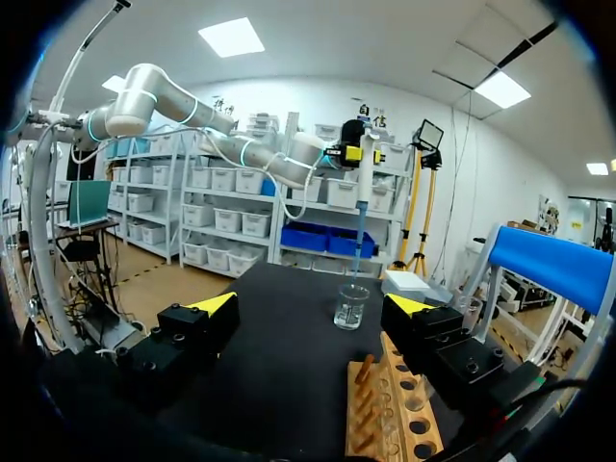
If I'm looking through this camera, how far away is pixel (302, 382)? 230 millimeters
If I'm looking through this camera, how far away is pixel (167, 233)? 2040 millimeters
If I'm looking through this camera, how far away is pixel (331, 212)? 2338 millimeters
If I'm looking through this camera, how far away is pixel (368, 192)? 344 millimeters
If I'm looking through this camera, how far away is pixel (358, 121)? 410 millimeters
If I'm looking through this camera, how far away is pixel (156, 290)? 1472 millimeters
